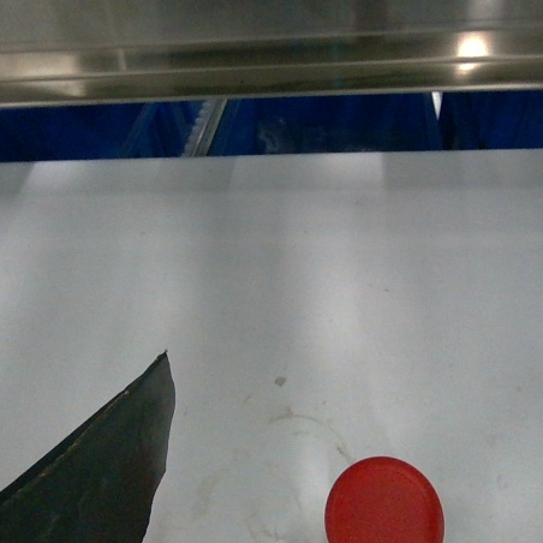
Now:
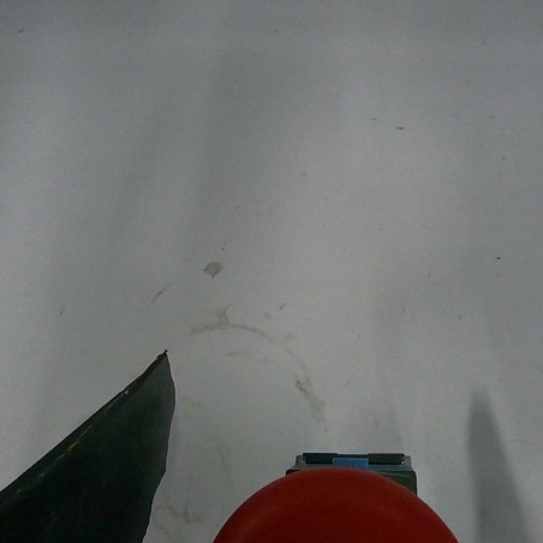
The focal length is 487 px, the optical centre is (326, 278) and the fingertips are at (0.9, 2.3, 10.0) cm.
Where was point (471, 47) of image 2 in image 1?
[423, 239]
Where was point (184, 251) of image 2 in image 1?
[260, 371]
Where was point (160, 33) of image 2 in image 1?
[232, 233]
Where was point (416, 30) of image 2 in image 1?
[390, 229]
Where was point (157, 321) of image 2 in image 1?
[248, 415]
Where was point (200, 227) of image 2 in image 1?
[269, 356]
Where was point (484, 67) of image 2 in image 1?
[432, 251]
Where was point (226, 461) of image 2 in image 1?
[298, 500]
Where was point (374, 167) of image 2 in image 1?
[373, 314]
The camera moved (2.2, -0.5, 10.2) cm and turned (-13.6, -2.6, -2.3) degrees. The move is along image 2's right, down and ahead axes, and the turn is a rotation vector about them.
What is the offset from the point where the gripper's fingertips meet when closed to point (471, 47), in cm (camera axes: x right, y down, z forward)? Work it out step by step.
Match in image 1: (423, 239)
Lens distortion: small
With the camera's turn undone = (423, 239) rotated by (13.6, 2.6, 2.3) degrees = (456, 122)
Shift in y = 122 - 47 = 75 px
Pixels from centre = 122 - 278 = -156 px
Depth = (focal length × move down - pixels from centre × move ahead) / shift = (487 × (-0.5) - (-156) × 10.2) / 75 = (-243.5 - (-1591.2)) / 75 = 1347.7 / 75 = 18.0 cm
Right of the camera = (x - centre x) × depth / focal length = (471 - 326) × 18.0 / 487 = 5.4 cm
Down from the camera = (y - centre y) × depth / focal length = (47 - 278) × 18.0 / 487 = -8.5 cm
From the fingertips = (right, down, depth) - fingertips = (5.4, -8.5, 18.0) - (0.9, 2.3, 10.0) = (4.5, -10.8, 8.0) cm
Is that point where the fingertips would close? no
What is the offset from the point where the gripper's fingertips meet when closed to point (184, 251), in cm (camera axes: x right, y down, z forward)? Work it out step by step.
Match in image 1: (260, 371)
Lens distortion: small
With the camera's turn undone = (260, 371) rotated by (13.6, 2.6, 2.3) degrees = (282, 252)
Shift in x = 282 - 184 = 98 px
Pixels from centre = 282 - 326 = -44 px
Depth = (focal length × move right - pixels from centre × move ahead) / shift = (487 × 2.2 - (-44) × 10.2) / 98 = (1071.4 - (-448.8)) / 98 = 1520.2 / 98 = 15.5 cm
Right of the camera = (x - centre x) × depth / focal length = (184 - 326) × 15.5 / 487 = -4.5 cm
Down from the camera = (y - centre y) × depth / focal length = (251 - 278) × 15.5 / 487 = -0.9 cm
From the fingertips = (right, down, depth) - fingertips = (-4.5, -0.9, 15.5) - (0.9, 2.3, 10.0) = (-5.4, -3.2, 5.5) cm
Is that point where the fingertips would close? no
